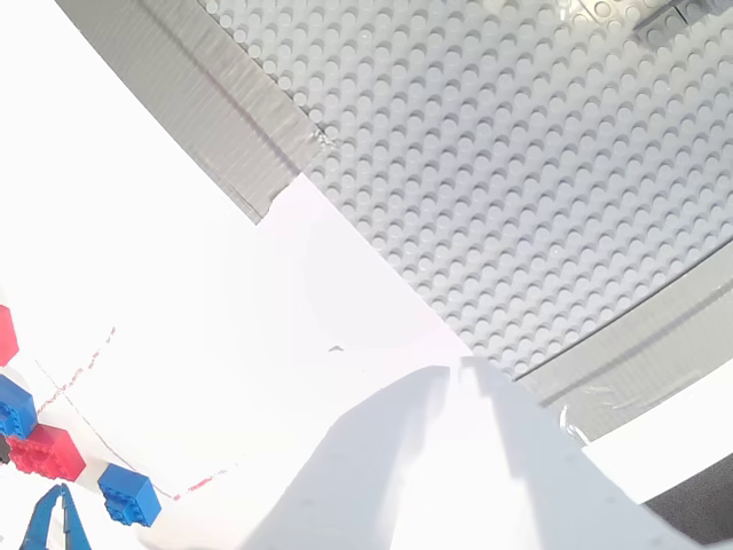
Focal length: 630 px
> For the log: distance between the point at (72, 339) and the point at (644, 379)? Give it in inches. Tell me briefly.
The point at (72, 339) and the point at (644, 379) are 11.1 in apart.
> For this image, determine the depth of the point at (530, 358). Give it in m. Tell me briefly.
The point at (530, 358) appears at a camera distance of 0.234 m.
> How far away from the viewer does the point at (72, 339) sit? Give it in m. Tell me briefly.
The point at (72, 339) is at a depth of 0.292 m.
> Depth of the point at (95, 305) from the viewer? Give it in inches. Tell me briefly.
From where the picture was taken, the point at (95, 305) is about 10.8 in away.
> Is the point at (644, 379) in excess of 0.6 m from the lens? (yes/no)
No
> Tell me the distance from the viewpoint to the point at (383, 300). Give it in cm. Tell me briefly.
In camera coordinates, the point at (383, 300) has a depth of 23.8 cm.
